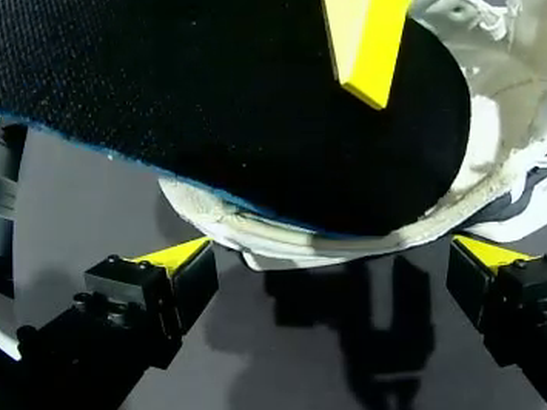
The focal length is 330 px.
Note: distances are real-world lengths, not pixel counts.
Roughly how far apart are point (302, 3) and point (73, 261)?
0.263m

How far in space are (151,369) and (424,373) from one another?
7.06 inches

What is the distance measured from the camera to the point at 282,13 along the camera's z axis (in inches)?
2.53

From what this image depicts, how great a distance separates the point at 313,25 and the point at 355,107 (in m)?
0.025

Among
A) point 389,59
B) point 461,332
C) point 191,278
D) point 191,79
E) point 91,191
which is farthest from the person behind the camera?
point 91,191

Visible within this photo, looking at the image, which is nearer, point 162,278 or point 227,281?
point 162,278

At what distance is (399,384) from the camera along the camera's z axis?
170 millimetres

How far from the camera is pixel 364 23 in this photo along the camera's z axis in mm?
67

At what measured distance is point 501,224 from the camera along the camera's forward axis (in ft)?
0.505

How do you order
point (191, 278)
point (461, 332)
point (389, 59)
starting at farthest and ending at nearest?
point (461, 332)
point (191, 278)
point (389, 59)

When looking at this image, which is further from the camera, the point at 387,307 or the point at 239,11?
the point at 387,307

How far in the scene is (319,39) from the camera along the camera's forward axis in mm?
72

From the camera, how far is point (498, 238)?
16.1 cm

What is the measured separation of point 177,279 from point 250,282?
0.371 ft

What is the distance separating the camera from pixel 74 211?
9.56 inches

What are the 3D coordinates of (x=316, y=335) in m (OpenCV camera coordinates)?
(0.023, 0.080, 0.187)

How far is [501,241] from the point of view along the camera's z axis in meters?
0.163

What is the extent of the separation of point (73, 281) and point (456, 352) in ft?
0.921

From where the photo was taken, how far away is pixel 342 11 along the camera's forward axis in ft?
0.232

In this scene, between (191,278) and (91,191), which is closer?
(191,278)

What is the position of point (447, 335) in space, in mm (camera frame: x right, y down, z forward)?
(99, 86, 168)

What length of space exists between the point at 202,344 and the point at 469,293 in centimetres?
16.9

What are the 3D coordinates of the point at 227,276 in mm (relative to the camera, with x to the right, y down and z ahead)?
(-30, 46, 205)
